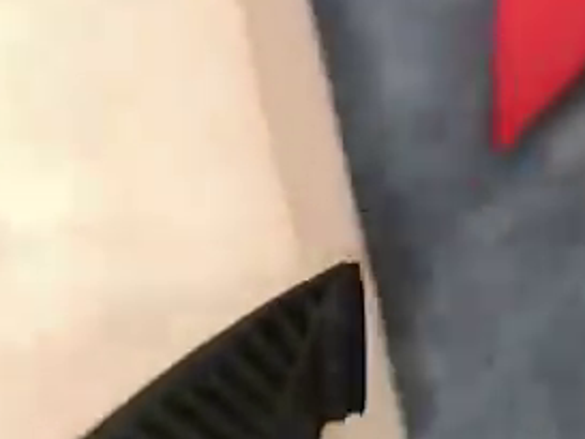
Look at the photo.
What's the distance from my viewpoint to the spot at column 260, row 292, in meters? 0.164 metres
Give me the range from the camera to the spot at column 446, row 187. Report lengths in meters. 0.160 metres
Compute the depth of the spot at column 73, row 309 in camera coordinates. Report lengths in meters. 0.166 metres
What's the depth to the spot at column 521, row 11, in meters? 0.147 metres
